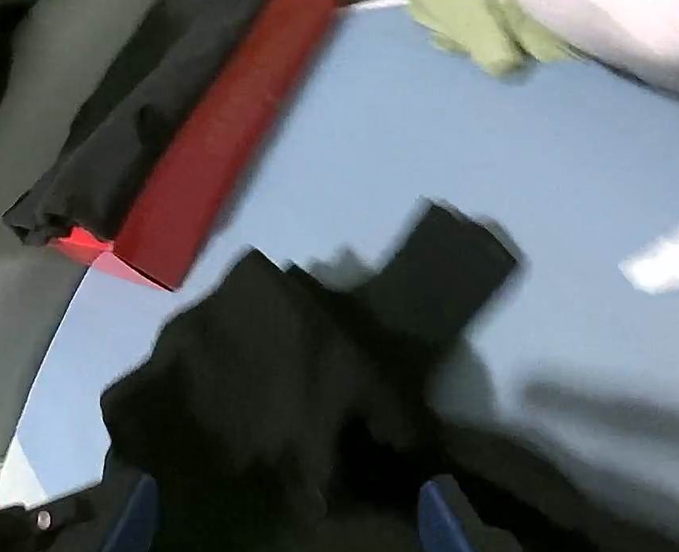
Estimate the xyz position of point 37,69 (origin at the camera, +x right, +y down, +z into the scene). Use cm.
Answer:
(-32.8, -24.6, 44.6)

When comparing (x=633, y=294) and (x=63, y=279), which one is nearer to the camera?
(x=633, y=294)

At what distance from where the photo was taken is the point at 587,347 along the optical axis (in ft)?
0.717

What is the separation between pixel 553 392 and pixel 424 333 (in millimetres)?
74

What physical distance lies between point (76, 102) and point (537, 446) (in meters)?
0.543

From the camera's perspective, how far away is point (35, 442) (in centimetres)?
41.0

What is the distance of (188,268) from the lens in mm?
409

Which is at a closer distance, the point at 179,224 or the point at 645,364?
the point at 645,364

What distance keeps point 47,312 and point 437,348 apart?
1.394ft

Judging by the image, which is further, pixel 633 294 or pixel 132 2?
pixel 132 2

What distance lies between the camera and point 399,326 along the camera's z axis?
0.855 ft

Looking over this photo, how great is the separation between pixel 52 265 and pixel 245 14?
32.6 cm

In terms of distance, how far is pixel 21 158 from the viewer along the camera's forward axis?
0.440m

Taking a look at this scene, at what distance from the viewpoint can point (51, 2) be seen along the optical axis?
1.480ft

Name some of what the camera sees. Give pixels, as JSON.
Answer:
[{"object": "mat", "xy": [638, 157]}]

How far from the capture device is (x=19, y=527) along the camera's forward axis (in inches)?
3.97

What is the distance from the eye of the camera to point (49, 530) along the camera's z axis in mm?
107

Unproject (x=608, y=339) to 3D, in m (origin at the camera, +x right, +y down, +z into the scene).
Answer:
(0.132, 0.027, 0.214)
